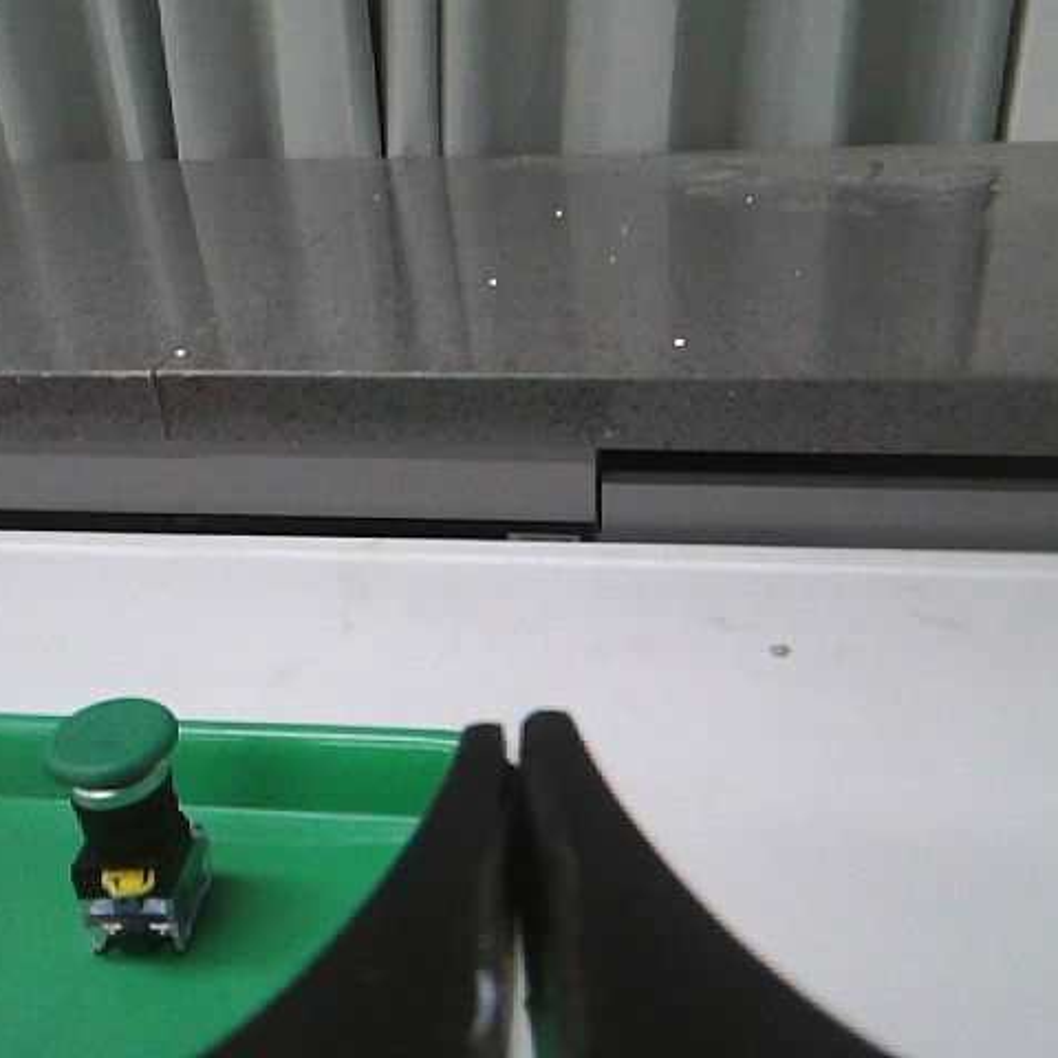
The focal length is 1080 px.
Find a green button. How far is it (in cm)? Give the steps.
Position in the image: (109, 743)
Edge pixels: (49, 743), (175, 743)
Size in pixels = 175 - 49 = 126 px
True size: about 3.6 cm
Distance = focal length * true size / size in pixels = 1080 * 3.6 / 126 = 30.9 cm
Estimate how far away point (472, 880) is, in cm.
8.1
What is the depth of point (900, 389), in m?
0.503
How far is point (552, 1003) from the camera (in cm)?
7.1
